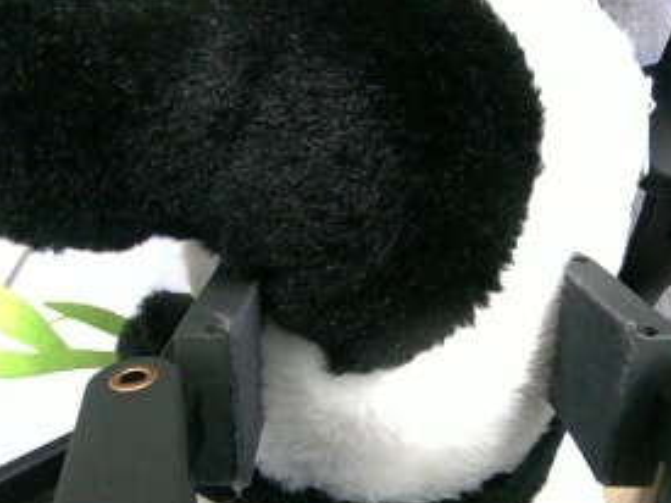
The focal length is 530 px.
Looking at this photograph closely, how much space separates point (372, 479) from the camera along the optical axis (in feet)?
0.30

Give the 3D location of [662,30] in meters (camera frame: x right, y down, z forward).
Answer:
(0.892, -0.602, 1.393)

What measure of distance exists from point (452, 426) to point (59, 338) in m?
0.23

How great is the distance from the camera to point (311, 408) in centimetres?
9.0

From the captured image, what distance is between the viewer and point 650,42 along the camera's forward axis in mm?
1370

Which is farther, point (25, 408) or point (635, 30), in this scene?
point (635, 30)

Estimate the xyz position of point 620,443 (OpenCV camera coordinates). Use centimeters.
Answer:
(3.7, 2.5, 6.7)

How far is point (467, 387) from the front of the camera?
0.288 ft

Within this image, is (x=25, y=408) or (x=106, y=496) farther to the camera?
(x=25, y=408)

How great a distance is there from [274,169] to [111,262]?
0.798ft

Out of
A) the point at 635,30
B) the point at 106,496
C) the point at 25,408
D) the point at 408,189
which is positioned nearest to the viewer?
the point at 106,496

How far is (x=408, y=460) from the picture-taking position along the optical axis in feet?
0.30

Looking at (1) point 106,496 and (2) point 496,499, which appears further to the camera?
(2) point 496,499

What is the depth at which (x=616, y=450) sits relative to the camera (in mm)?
68

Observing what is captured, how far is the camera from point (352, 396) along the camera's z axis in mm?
88

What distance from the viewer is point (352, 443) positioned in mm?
90

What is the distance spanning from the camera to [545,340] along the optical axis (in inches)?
3.37

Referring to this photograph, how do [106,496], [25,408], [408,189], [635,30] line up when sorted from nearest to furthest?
[106,496], [408,189], [25,408], [635,30]

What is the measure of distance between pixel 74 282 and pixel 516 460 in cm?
25.6

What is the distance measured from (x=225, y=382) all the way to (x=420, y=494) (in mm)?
45

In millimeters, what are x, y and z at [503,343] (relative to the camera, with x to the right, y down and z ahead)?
(27, 15, 85)

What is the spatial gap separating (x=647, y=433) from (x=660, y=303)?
1.13m

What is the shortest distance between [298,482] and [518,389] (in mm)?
42
